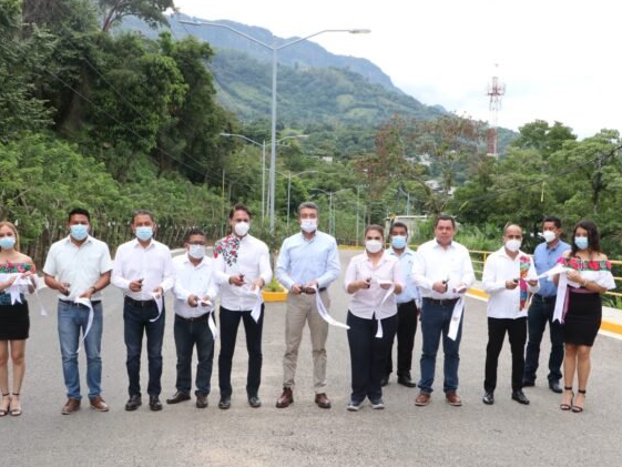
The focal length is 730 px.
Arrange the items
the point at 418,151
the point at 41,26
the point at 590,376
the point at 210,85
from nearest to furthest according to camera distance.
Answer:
1. the point at 590,376
2. the point at 41,26
3. the point at 418,151
4. the point at 210,85

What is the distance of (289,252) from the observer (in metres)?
7.15

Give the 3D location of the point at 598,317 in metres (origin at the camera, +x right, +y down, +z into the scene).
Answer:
(2.81, 0.83, 7.15)

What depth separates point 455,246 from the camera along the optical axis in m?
7.40

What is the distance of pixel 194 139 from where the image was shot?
71.6m

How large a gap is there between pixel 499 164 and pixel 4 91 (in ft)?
89.8

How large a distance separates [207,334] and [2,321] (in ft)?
6.11

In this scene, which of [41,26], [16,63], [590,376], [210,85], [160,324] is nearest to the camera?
[160,324]

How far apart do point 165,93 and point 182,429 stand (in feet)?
157

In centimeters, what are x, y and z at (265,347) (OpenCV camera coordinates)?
(-67, 167, 1063)

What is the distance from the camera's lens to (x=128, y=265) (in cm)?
679

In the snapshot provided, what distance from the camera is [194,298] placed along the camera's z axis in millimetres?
6740

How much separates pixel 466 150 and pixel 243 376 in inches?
1722

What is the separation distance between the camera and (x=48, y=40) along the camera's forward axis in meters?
42.0

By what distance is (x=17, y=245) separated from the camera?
6889mm

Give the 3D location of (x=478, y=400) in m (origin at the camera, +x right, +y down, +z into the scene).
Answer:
(1.70, 1.70, 7.41)

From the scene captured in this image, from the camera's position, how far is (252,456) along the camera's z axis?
5420mm

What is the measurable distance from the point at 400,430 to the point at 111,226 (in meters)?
35.1

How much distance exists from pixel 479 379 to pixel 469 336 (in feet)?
12.7

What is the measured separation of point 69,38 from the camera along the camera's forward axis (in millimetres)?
46150

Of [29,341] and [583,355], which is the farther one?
[29,341]

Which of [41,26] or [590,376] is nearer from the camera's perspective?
[590,376]
